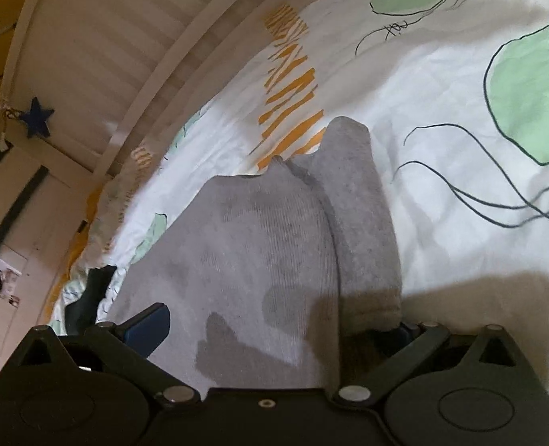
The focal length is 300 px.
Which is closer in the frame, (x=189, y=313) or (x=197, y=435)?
(x=197, y=435)

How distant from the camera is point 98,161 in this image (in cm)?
134.8

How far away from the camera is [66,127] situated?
1194 millimetres

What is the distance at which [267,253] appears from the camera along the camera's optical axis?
0.458 feet

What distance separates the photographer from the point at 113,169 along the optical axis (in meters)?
1.36

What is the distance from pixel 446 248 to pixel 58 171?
1697 millimetres

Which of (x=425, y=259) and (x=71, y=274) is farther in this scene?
(x=71, y=274)

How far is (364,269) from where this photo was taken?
4.42 inches

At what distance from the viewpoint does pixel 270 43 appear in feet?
2.10

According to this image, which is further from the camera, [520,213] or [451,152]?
[451,152]

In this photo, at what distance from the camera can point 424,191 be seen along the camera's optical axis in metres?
0.12

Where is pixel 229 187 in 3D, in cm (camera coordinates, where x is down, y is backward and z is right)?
(-2.4, -19.7, -3.0)

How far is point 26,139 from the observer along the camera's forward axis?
1137mm

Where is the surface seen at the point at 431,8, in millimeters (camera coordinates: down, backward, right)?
(-210, -202, 152)

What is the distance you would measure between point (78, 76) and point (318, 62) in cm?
123.7

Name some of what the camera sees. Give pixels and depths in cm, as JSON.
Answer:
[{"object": "sweater", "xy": [249, 263], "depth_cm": 14.6}]

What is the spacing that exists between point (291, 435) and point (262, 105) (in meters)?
0.41

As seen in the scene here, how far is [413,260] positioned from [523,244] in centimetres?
4.9
